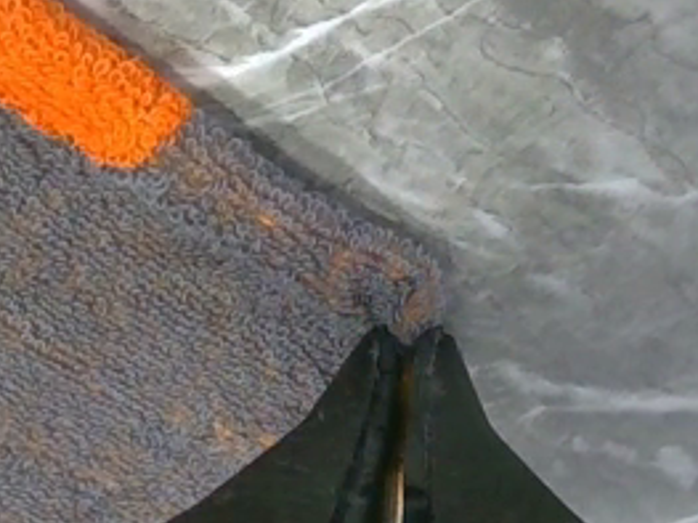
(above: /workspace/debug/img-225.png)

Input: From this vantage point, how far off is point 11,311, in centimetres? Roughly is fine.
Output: 15 cm
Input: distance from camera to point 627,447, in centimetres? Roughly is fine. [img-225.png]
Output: 16 cm
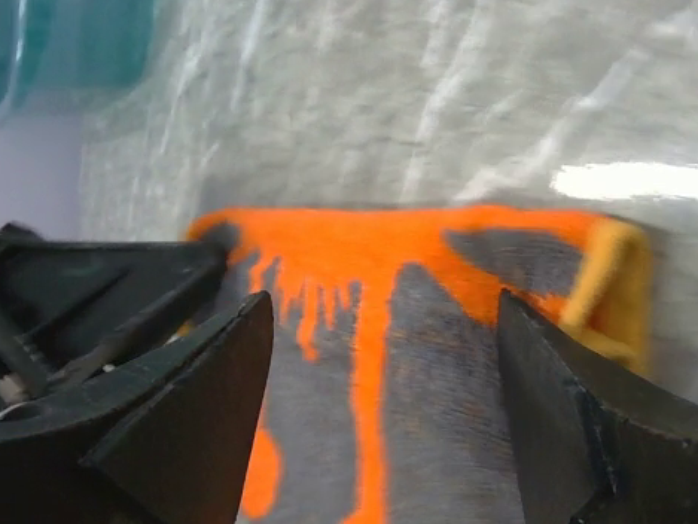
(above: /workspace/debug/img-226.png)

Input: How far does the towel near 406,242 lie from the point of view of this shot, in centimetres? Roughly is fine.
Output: 18 cm
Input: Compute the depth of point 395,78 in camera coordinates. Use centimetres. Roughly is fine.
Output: 20 cm
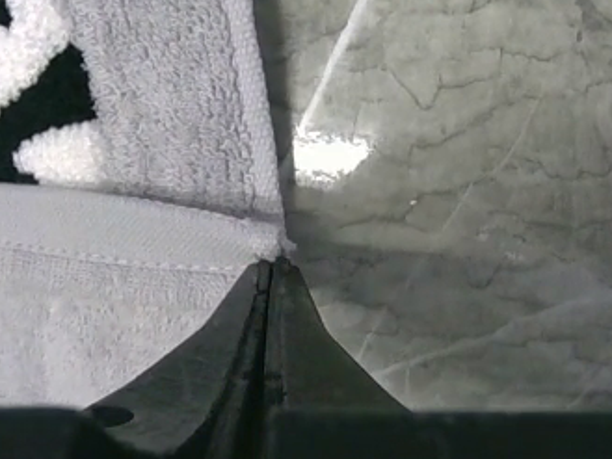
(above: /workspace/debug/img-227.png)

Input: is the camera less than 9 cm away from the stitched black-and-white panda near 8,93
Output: no
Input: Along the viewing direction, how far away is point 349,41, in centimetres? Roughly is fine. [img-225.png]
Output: 13 cm
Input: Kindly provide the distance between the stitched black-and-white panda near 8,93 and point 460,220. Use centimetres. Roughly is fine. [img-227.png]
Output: 10 cm
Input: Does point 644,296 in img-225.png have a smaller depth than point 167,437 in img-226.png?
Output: no
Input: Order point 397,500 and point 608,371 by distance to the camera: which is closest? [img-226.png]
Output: point 608,371
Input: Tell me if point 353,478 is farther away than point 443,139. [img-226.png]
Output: yes
